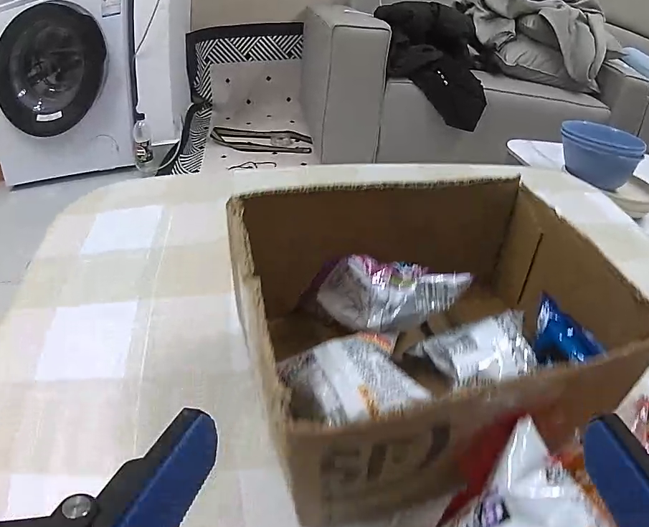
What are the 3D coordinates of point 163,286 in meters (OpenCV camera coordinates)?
(-0.172, 0.022, 0.452)

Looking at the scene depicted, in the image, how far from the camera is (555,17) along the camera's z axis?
1976mm

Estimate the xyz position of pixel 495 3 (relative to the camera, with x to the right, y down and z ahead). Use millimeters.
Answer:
(931, -1564, 2152)

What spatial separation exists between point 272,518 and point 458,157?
6.388ft

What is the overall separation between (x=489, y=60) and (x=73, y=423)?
2494 mm

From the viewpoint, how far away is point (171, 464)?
0.089m

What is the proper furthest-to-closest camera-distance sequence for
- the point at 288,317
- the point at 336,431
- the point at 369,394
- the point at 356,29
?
the point at 356,29
the point at 288,317
the point at 369,394
the point at 336,431

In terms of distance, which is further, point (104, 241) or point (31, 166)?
point (31, 166)

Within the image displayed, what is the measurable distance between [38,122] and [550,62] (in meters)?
2.769

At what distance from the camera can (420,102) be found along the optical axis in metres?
1.786

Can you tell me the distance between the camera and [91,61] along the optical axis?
5.712 ft

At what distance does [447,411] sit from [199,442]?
0.128 metres

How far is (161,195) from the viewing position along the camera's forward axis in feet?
1.988

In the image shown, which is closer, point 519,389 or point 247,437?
point 519,389

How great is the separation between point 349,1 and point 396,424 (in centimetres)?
283.2

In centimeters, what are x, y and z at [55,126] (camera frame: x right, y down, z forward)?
(-138.3, -69.5, 186.6)

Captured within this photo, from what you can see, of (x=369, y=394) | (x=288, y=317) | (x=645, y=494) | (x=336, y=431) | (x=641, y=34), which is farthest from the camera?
(x=641, y=34)

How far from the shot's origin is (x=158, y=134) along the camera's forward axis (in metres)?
2.154

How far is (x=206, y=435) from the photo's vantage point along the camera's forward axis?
0.110m

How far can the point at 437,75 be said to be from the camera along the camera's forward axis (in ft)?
5.562

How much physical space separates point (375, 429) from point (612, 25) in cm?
364.8

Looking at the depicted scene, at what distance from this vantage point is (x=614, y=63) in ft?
6.814
